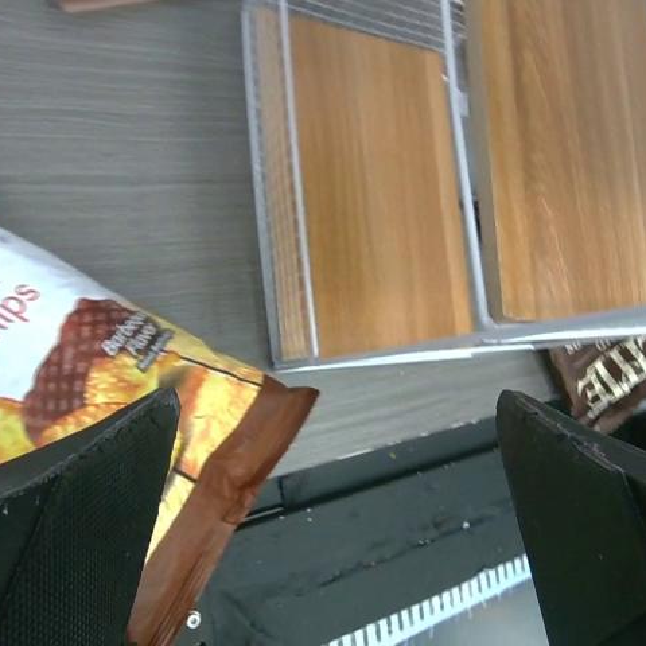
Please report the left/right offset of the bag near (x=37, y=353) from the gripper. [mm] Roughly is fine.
left 148
